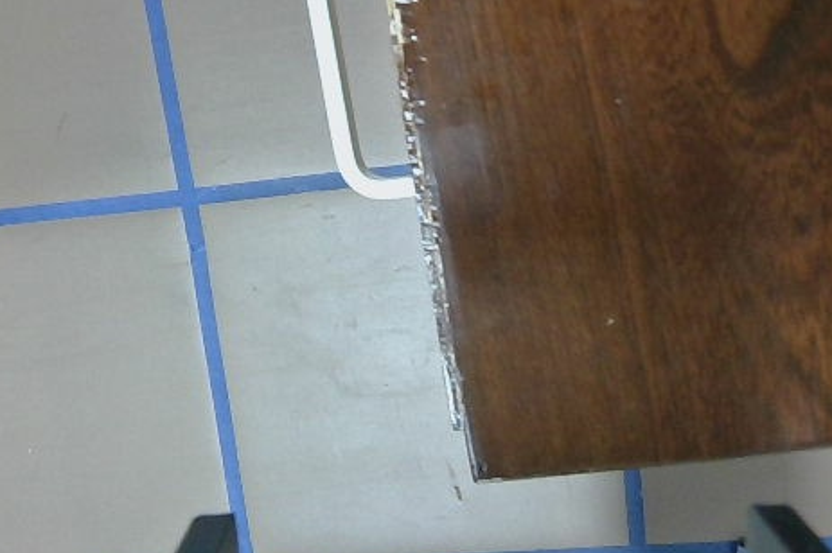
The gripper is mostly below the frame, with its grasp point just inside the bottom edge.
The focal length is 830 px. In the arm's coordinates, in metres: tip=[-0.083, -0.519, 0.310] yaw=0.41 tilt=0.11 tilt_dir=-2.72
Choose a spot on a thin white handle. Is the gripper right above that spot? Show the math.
Thin white handle: pixel (315, 11)
Where the gripper would land: (500, 371)
Gap right in the image ≈ -0.105 m
Gap up in the image ≈ 0.145 m
Image right, in the arm's axes = (cos(yaw), sin(yaw)) = (cos(0.41), sin(0.41)) = (0.917, 0.399)
Image up, in the arm's axes = (-sin(yaw), cos(yaw)) = (-0.399, 0.917)
Move = gap right × image right + gap up × image up = -0.105 × (0.917, 0.399) + 0.145 × (-0.399, 0.917) = (-0.154, 0.091) m
Goal = tip + move = (-0.083, -0.519) + (-0.154, 0.091) = (-0.237, -0.428) m
Distance to move = √((-0.154)² + 0.091²) = 0.179 m
Lined up (within 0.02 m)? 0.179 ≥ 0.02, so no
